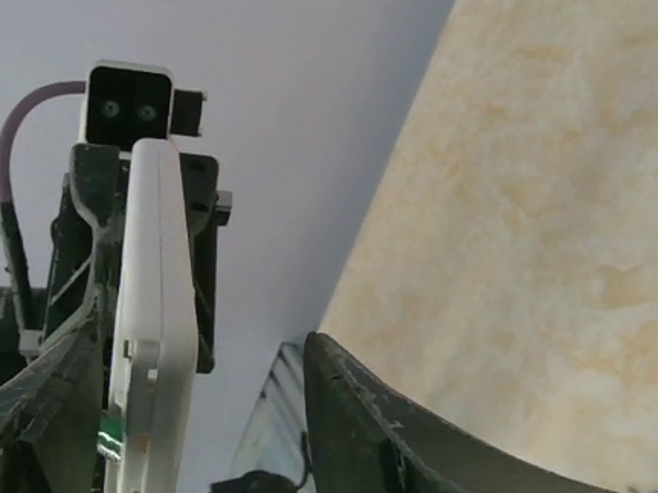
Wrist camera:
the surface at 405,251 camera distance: 64.8 cm
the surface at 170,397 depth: 13.0 cm
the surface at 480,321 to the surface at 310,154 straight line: 30.0 cm
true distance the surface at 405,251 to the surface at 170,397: 52.8 cm
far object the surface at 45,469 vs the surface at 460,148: The surface at 460,148
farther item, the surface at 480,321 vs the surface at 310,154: The surface at 310,154
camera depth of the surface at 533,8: 57.7 cm
